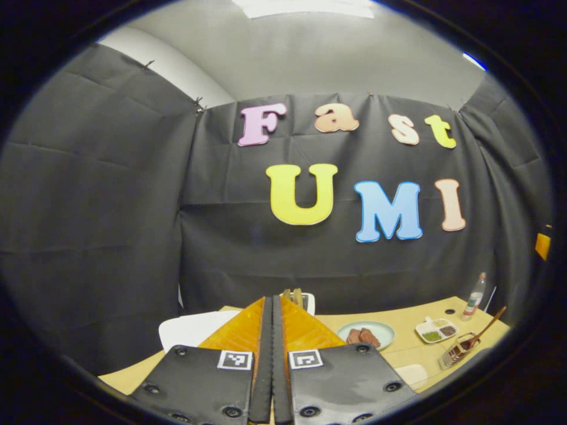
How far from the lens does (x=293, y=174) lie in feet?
3.031

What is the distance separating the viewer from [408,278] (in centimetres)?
70.0

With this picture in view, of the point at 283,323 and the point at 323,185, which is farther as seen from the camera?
the point at 323,185

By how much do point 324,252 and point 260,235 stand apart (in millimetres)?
324

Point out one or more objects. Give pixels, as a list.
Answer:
- white rice cooker (191, 328)
- small bottle (475, 296)

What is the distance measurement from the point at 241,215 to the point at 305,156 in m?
0.478

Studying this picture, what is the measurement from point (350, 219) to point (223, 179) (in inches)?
27.89

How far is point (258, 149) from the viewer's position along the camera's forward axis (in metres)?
1.000

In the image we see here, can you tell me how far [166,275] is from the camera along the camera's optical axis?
2.736 feet

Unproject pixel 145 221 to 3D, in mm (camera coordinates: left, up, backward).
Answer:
(686, -49, -760)

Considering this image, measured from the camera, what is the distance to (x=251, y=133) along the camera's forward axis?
3.398 ft

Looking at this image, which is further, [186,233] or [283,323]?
[186,233]

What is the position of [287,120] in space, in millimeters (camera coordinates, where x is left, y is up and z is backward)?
(-32, 621, -1005)

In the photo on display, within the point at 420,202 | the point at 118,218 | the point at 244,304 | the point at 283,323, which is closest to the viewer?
the point at 283,323

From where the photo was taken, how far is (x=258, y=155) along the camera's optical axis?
0.992 metres

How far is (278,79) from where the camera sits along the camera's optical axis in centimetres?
196.9

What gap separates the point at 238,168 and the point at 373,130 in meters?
0.805

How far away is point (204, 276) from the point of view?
924 mm
